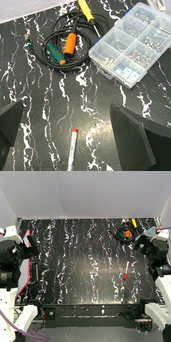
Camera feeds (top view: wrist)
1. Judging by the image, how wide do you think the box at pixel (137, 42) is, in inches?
5.3 in.
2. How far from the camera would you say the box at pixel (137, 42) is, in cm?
36.6 cm.
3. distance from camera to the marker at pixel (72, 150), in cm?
33.6 cm.
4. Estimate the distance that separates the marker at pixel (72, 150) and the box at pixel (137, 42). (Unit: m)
0.290 m.
